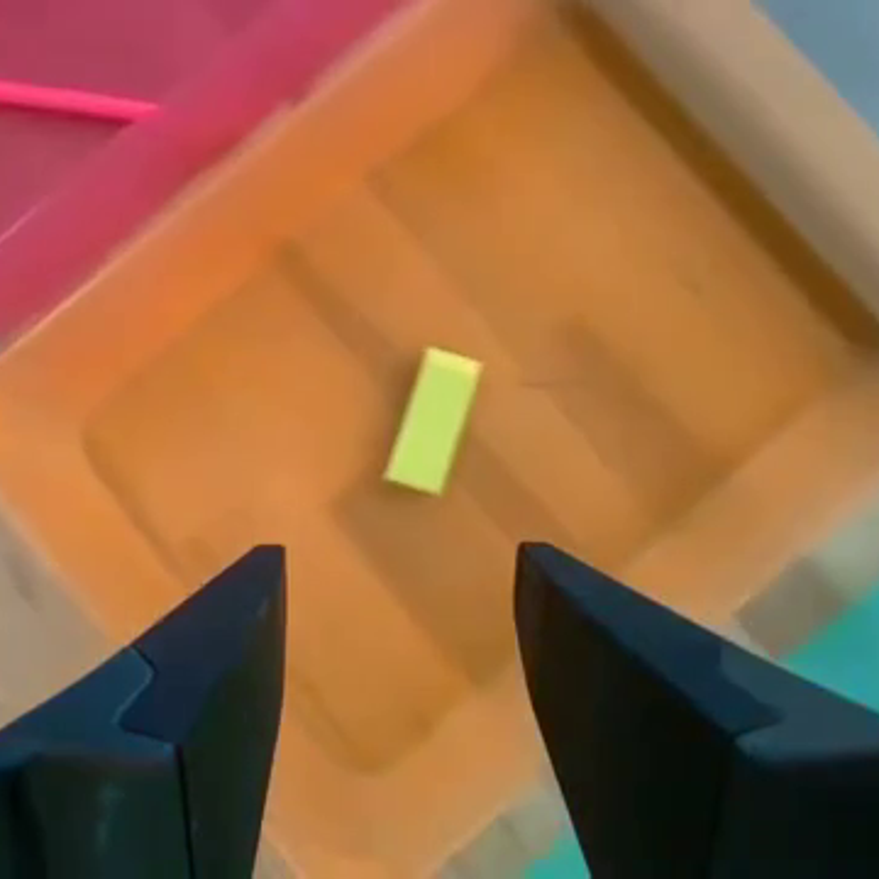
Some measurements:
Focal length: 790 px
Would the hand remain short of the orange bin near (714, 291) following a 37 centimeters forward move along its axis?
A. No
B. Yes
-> A
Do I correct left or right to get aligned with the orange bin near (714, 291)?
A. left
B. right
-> B
